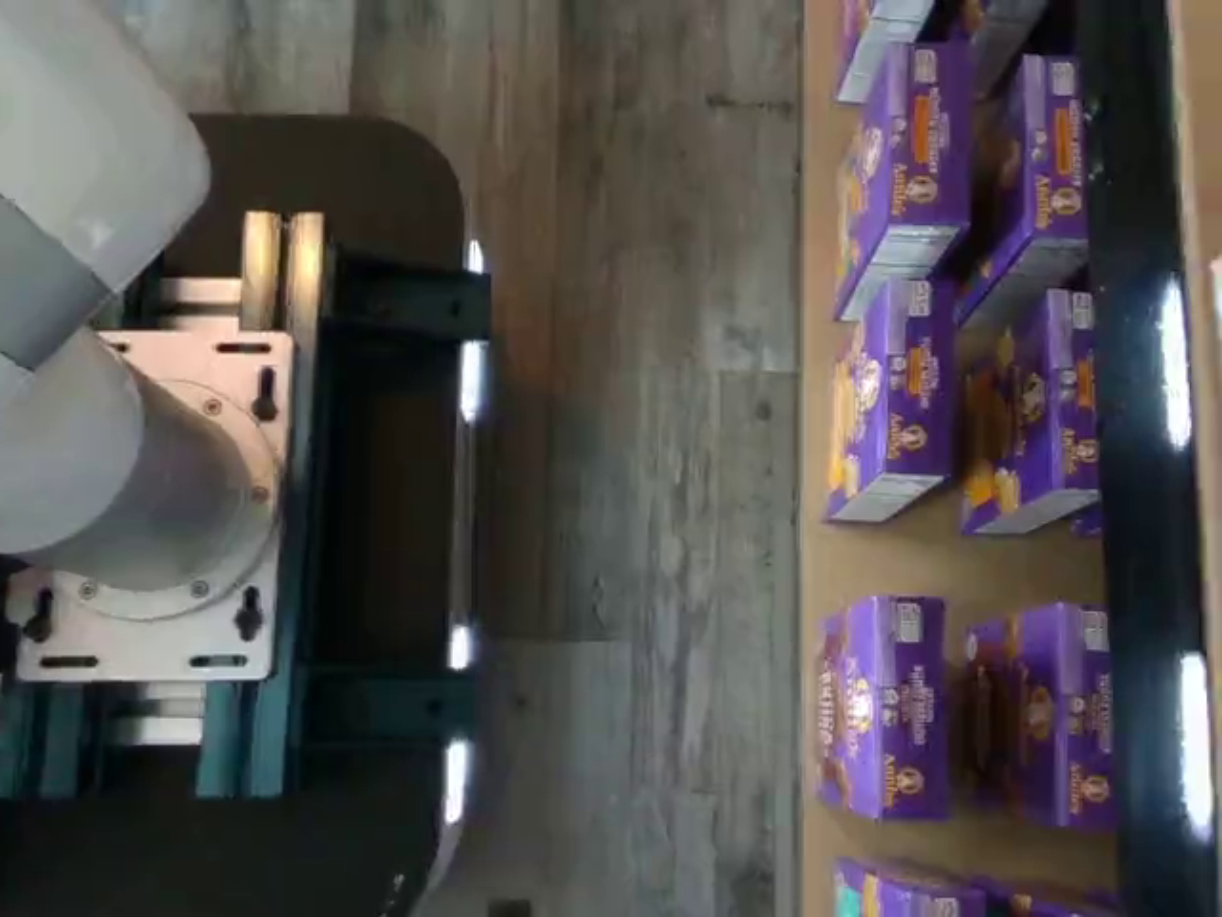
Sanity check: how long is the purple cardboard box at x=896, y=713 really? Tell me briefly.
5.3 in, roughly.

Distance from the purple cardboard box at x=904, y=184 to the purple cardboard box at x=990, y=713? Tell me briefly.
15.2 in

